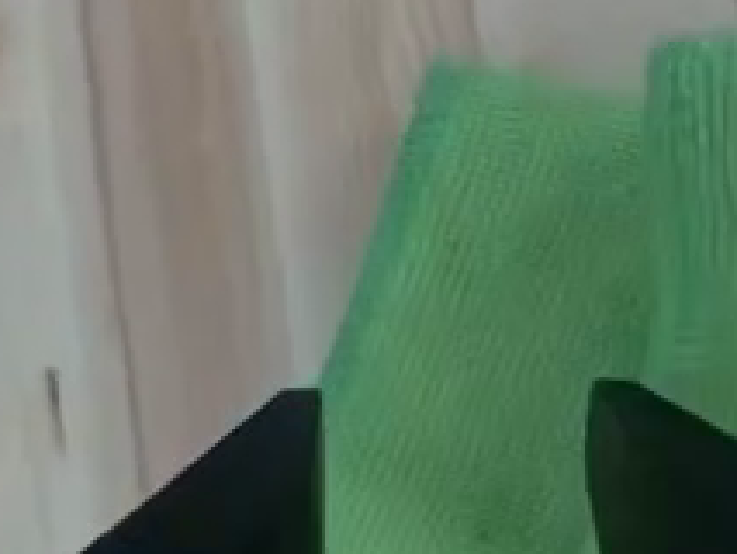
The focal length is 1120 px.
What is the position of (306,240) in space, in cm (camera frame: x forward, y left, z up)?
(20.6, 1.2, 0.7)

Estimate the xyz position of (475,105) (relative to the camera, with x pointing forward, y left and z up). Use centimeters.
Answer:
(19.7, -1.9, 3.0)

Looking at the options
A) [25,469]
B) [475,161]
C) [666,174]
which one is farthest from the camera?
[25,469]

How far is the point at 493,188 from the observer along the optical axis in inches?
7.64

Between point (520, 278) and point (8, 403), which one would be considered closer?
point (520, 278)

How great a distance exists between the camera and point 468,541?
19.3 cm

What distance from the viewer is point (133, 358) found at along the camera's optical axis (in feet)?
0.702

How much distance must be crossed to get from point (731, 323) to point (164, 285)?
10.2cm

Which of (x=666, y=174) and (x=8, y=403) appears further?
(x=8, y=403)

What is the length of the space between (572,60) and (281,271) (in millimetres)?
64

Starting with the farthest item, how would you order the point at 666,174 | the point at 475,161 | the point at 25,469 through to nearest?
the point at 25,469, the point at 475,161, the point at 666,174

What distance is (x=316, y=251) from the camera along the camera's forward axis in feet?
0.675

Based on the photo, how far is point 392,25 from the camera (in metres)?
0.205

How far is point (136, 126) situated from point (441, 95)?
0.200ft

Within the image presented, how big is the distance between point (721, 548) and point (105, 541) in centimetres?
4.1

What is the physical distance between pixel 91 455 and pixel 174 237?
4.5 cm

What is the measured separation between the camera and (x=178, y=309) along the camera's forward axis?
0.696 ft

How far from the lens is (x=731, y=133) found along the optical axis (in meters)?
0.167

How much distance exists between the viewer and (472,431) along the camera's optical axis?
19.3cm

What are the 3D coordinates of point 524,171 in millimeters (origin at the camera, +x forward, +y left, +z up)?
(193, -27, 18)

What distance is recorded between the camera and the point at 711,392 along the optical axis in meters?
0.181

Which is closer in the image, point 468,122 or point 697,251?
point 697,251

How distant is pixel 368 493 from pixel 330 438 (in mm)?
12
